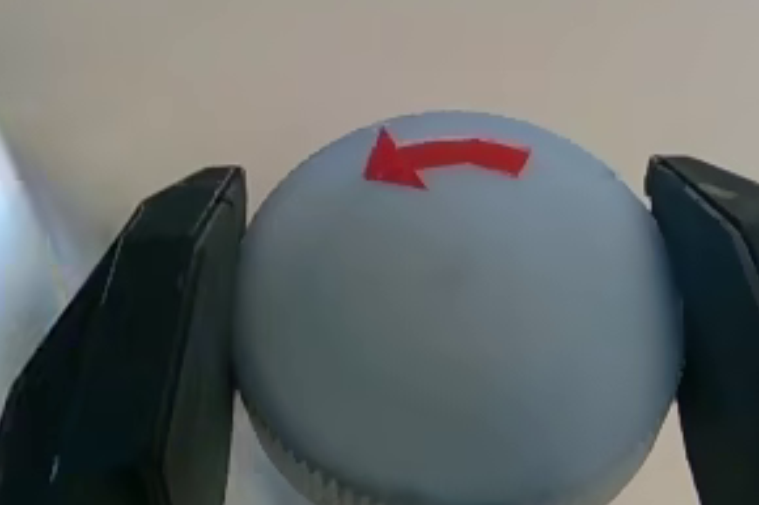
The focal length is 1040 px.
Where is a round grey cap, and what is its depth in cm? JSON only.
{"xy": [454, 320], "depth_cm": 10.6}
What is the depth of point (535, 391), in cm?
10.3
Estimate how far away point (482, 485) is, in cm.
9.9
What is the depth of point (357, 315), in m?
0.107
